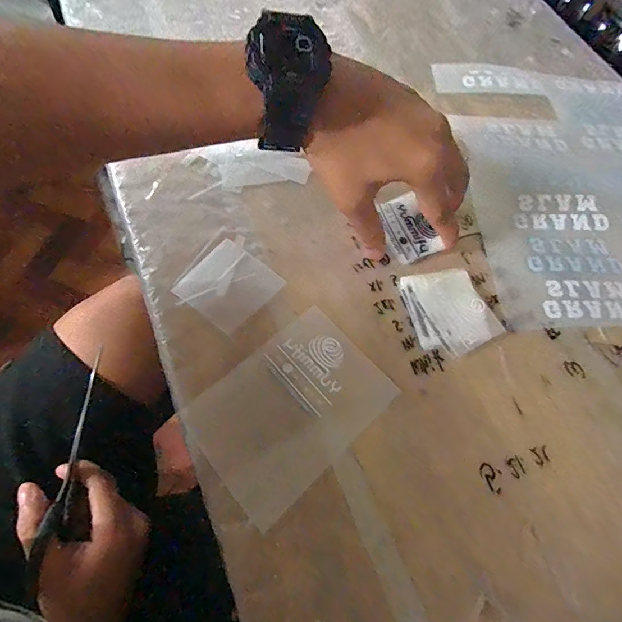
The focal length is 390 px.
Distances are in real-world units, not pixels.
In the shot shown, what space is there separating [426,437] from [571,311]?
0.158 m

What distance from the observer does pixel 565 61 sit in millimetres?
449

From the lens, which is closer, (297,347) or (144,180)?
(297,347)

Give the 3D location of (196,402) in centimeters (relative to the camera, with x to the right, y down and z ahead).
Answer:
(-7.0, 5.6, 23.8)

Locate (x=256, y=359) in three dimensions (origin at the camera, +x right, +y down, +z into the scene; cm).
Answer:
(-3.5, 3.2, 25.5)

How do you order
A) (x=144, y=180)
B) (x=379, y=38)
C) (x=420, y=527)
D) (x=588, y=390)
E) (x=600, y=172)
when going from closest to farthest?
(x=420, y=527) → (x=588, y=390) → (x=144, y=180) → (x=600, y=172) → (x=379, y=38)

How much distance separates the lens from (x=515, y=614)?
0.702 ft

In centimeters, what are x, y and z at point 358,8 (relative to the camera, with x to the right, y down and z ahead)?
(5.4, -34.5, 44.4)

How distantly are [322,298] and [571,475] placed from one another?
19.9cm

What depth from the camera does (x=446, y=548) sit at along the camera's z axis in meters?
0.225

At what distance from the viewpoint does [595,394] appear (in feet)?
0.906

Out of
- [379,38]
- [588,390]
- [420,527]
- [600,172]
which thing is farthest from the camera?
[379,38]

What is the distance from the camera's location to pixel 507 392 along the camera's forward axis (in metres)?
0.270

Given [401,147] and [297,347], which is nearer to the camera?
[401,147]

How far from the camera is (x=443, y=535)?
228 mm

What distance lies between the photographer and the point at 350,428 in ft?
0.801

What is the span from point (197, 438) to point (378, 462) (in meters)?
0.110

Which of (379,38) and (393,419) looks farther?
(379,38)

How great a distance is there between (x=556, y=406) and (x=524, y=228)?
0.151 m

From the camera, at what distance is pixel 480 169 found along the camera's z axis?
0.348 meters

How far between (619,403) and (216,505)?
0.919ft

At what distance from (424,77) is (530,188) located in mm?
165

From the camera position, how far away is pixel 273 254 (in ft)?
0.966
